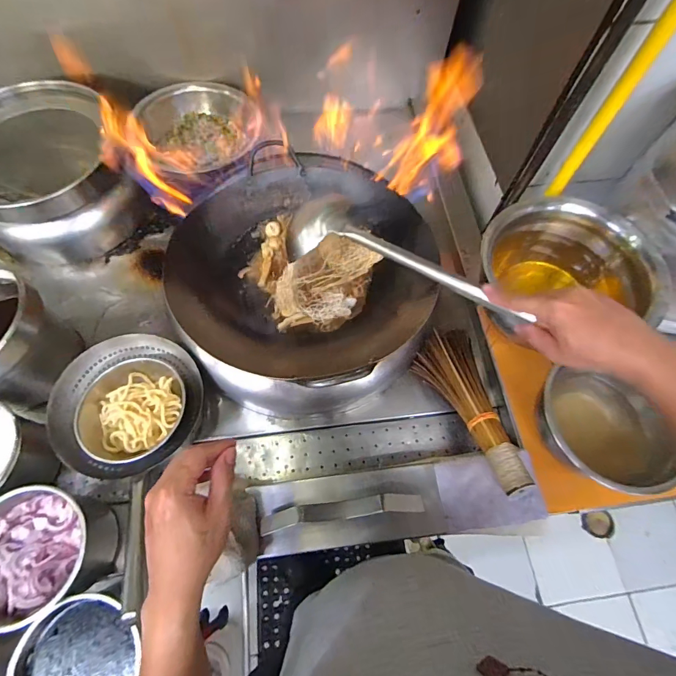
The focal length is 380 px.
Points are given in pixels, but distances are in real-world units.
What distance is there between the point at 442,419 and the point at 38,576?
0.639m

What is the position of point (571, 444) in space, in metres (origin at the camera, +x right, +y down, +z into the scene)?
(0.393, 0.179, 0.632)

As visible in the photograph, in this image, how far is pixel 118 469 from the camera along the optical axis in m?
0.586

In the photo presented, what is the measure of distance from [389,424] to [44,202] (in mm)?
773

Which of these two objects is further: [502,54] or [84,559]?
[502,54]

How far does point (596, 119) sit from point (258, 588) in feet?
4.840

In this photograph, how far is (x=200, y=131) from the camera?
0.912m

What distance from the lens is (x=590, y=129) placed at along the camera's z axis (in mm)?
627

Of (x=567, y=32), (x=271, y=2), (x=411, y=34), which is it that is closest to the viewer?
(x=567, y=32)

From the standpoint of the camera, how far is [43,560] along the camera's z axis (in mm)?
505

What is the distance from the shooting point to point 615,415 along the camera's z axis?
60.2cm

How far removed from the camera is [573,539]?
128.7 centimetres

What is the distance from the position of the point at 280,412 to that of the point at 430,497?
306 millimetres

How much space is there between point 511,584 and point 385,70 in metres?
1.554

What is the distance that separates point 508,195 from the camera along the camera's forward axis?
790 mm

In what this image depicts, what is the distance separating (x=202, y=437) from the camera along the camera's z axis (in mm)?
674

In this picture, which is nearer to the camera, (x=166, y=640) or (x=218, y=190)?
(x=166, y=640)

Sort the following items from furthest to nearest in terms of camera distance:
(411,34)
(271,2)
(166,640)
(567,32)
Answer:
(411,34), (271,2), (567,32), (166,640)

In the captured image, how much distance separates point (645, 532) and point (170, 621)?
150.1 cm

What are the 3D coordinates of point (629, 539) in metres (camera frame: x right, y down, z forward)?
(0.957, 0.661, 1.233)

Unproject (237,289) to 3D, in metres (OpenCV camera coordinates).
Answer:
(-0.181, -0.087, 0.675)

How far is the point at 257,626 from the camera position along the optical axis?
3.821 feet

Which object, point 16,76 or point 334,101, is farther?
point 16,76
